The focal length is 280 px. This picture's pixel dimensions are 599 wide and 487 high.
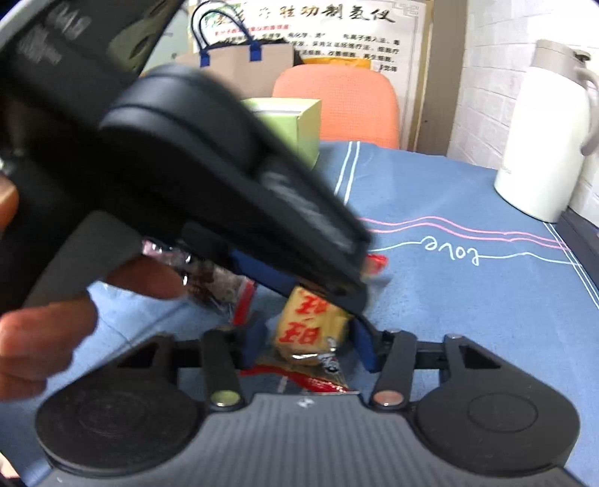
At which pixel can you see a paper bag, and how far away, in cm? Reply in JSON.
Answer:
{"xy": [239, 60], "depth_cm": 72.5}

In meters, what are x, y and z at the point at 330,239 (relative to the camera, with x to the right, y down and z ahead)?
(0.006, -0.003, 0.074)

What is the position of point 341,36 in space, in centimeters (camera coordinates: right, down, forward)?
(12.0, -78.9, 80.3)

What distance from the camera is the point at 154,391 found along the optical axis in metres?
0.052

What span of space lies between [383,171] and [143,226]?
13.69 inches

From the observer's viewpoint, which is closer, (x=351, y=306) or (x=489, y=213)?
(x=351, y=306)

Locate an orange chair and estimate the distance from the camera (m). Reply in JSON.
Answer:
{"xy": [337, 105], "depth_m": 0.672}

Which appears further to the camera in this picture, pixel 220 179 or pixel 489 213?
pixel 489 213

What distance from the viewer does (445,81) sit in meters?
0.821

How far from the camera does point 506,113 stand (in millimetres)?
498

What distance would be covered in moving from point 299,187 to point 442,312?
159mm

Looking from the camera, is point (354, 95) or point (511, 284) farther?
point (354, 95)

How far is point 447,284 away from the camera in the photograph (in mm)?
198

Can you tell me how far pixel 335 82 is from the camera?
0.655 meters

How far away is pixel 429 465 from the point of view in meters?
0.034

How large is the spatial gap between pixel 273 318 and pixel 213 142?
140 mm

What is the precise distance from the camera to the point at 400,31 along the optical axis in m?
0.743

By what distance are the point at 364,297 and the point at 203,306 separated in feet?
0.368

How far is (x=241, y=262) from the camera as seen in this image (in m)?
0.155
